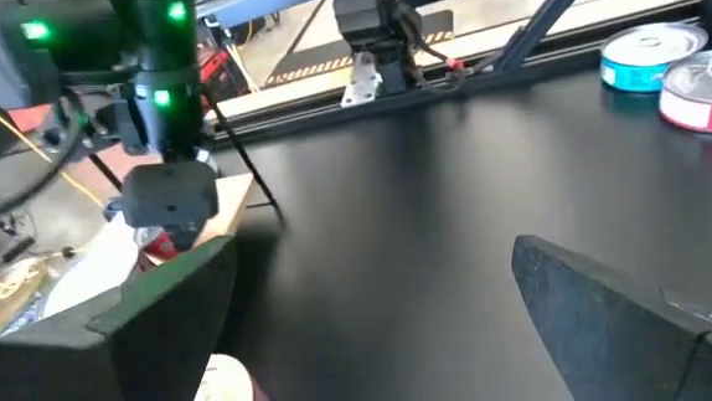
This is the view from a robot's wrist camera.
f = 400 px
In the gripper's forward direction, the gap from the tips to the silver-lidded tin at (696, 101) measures 24.3 cm.
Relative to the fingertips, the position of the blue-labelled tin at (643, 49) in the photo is higher.
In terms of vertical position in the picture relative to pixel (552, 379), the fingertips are further up.
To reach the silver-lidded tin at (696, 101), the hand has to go right.
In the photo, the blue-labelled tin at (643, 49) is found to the right of the gripper.
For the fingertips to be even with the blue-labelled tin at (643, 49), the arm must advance 33.3 cm.
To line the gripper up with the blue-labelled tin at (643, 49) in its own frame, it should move 29.9 cm to the right and 4.4 cm up.
